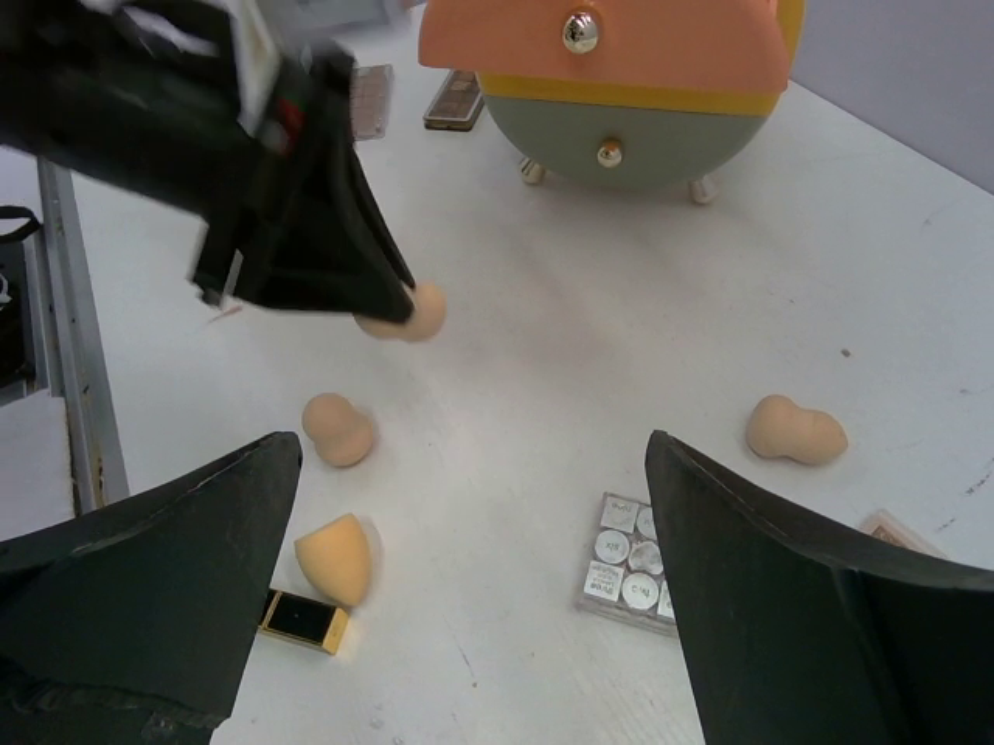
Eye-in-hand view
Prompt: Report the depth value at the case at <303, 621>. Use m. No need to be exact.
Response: 0.33 metres.

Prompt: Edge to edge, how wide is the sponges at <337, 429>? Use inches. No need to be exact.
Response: 2 inches.

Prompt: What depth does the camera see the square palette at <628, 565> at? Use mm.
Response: 345 millimetres.

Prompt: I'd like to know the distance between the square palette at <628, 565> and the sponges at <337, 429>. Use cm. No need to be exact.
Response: 19 centimetres.

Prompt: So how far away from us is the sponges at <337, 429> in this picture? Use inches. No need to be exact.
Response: 15 inches.

